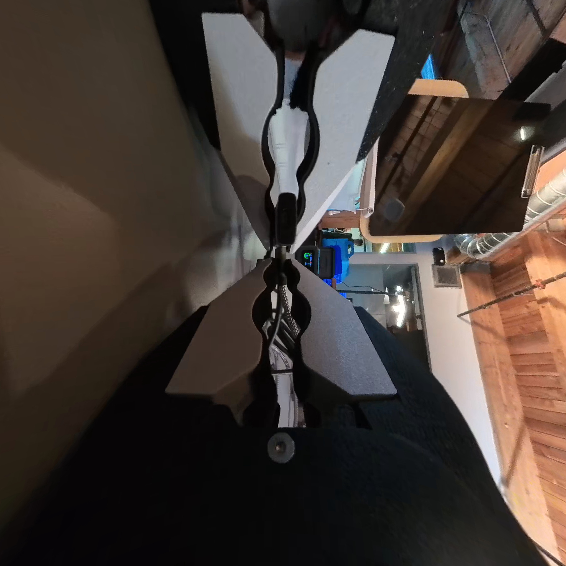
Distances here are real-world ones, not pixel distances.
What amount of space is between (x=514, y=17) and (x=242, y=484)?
6102 mm

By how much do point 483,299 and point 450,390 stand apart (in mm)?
1476

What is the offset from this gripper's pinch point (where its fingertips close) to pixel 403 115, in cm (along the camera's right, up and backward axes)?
(25.7, 34.5, -35.4)

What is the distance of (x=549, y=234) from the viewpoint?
2648 mm

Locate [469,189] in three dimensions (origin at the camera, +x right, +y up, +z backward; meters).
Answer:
(0.451, 0.227, -0.574)

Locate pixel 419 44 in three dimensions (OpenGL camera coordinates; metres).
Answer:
(0.046, 0.080, -0.080)

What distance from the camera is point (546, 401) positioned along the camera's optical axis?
2818 millimetres

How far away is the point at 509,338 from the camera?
11.025 ft

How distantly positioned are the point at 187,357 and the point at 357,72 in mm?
114

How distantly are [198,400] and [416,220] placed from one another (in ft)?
2.100

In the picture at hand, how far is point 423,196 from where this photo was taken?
55.9 cm

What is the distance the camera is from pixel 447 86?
1.663ft

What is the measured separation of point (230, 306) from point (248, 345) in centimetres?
2.3

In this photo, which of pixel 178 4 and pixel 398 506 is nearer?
pixel 398 506

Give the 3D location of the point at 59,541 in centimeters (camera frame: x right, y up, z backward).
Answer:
(-3.9, -4.5, -4.1)

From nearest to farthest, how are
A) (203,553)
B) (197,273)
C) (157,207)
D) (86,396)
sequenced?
(203,553) → (86,396) → (157,207) → (197,273)

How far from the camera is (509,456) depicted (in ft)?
9.816

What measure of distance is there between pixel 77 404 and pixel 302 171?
11.6 cm

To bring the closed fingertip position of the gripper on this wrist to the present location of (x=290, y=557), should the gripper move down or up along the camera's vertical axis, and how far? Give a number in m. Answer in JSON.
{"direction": "down", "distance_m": 0.057}

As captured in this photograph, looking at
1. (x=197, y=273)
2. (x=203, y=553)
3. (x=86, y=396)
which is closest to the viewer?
(x=203, y=553)

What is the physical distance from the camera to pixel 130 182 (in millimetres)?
71

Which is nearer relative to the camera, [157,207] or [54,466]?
[54,466]

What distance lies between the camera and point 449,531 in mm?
40

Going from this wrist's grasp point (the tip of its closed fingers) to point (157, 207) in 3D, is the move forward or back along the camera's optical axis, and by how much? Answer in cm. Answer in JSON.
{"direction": "back", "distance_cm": 7.1}

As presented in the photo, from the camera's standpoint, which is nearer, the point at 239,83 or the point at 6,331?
the point at 6,331

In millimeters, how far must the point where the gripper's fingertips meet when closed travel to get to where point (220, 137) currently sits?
76

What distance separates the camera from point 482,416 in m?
3.245
